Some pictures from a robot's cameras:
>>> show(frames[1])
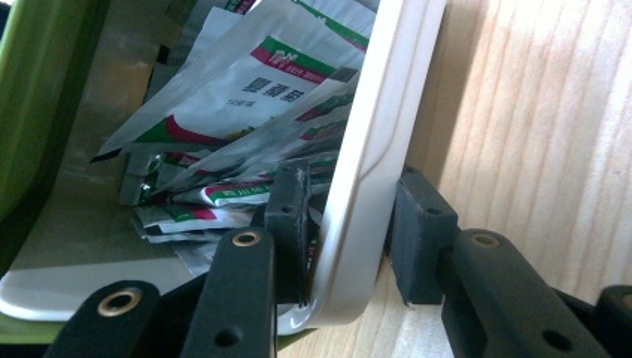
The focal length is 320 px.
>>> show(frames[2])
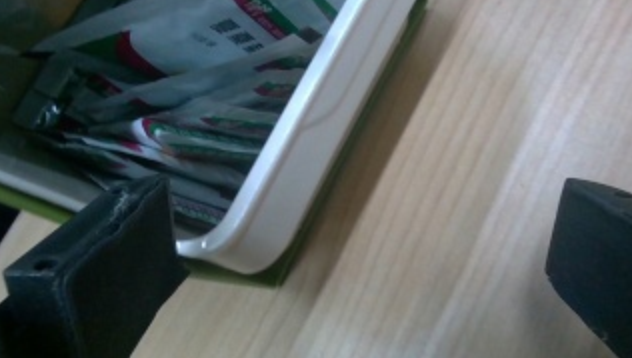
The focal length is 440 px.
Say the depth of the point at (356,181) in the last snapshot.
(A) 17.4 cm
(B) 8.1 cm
A
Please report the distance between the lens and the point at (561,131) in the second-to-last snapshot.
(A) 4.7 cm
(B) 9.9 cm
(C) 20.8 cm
B
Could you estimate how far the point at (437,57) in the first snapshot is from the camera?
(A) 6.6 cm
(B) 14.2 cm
B
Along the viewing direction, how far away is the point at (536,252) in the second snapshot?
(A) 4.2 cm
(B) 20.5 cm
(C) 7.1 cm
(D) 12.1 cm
D
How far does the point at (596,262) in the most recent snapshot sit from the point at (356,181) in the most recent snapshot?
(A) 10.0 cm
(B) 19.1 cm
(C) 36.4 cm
A
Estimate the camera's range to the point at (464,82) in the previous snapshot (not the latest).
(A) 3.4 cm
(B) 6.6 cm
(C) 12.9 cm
C
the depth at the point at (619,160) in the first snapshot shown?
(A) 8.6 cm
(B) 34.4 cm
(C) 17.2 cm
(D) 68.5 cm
A
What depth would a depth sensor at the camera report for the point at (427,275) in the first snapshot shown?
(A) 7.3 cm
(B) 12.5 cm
A
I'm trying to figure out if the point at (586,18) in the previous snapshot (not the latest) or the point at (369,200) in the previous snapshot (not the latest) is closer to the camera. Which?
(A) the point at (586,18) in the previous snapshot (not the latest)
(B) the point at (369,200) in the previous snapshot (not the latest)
B
